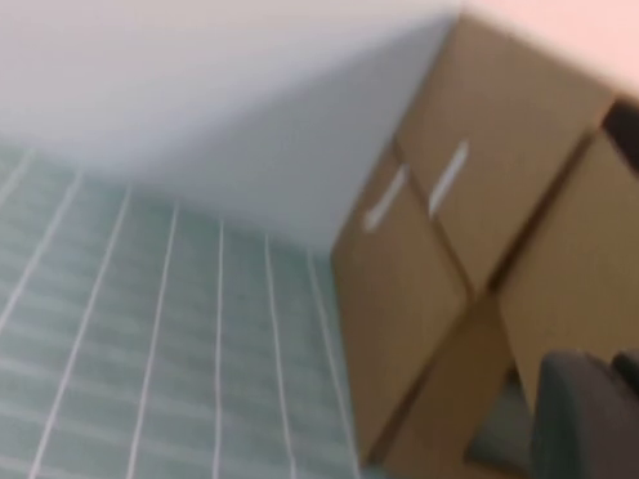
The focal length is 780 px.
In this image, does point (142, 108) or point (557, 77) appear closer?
point (557, 77)

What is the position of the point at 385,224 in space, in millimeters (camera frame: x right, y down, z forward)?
(52, -12, 609)

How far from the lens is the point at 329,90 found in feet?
2.206

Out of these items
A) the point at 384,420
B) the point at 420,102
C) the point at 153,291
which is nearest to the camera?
the point at 384,420

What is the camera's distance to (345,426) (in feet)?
1.671

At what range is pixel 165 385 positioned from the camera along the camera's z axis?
0.471 metres

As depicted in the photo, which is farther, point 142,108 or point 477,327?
point 142,108

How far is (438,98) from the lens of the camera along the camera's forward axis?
0.621 meters

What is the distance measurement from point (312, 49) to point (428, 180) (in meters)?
0.170

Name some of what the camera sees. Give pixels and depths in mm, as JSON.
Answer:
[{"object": "pale wall", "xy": [156, 40], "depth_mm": 641}]

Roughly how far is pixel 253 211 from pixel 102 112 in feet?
0.521

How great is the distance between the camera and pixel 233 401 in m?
0.484

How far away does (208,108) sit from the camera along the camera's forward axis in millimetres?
674

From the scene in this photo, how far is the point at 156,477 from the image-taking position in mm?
404

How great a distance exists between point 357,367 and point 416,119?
0.222 metres

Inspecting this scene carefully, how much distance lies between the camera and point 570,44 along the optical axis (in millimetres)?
663

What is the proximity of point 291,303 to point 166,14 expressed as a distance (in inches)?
10.02

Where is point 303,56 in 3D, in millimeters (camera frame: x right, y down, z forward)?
(-14, -154, 656)
